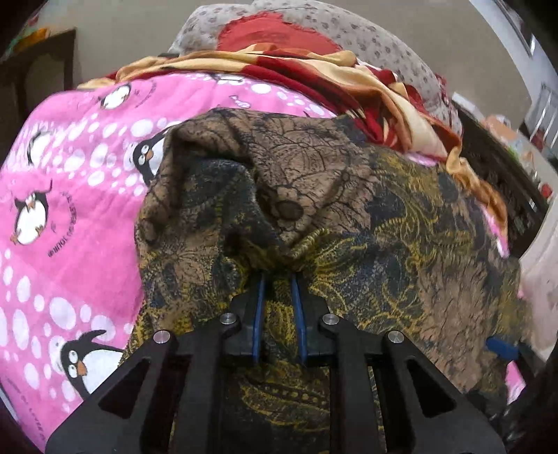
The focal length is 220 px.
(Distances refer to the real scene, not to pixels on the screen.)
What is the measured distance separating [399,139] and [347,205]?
14.5cm

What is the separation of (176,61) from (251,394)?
30.1 centimetres

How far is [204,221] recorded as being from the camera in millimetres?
99

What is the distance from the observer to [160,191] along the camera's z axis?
0.093 m

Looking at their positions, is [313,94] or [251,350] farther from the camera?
[313,94]

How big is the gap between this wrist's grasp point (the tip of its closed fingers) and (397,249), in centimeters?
8.7

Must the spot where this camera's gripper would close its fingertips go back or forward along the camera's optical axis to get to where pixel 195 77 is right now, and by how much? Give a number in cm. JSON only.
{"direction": "forward", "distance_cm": 3.1}

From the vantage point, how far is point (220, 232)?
9.9cm

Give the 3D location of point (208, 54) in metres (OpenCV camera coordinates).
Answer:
(-0.080, -0.204, 0.181)

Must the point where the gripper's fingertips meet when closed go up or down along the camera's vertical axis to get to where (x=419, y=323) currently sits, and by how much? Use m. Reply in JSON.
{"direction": "down", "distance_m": 0.031}

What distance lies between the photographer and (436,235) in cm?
14.7

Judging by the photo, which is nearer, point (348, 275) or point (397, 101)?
point (348, 275)

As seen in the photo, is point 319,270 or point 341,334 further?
point 319,270

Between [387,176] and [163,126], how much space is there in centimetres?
17.2

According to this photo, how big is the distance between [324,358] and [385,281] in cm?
7.9

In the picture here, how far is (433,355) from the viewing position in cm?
10.5

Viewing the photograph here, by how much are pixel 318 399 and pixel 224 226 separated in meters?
0.097

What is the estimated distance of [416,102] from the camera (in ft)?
2.042

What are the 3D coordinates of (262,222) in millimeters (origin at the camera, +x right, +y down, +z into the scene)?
(-6, -3, 98)

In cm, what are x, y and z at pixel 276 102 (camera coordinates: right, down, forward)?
(0.0, -11.5, 17.2)

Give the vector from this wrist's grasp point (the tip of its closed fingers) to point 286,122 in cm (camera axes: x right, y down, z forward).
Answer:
(0.8, -11.0, 0.8)

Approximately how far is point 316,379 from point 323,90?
259mm

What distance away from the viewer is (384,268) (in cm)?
12.5

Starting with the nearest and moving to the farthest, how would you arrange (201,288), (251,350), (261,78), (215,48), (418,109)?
(251,350) → (201,288) → (261,78) → (215,48) → (418,109)

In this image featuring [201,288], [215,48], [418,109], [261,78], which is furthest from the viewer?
[418,109]

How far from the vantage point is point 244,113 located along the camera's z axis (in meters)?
0.121

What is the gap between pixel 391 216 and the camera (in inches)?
5.40
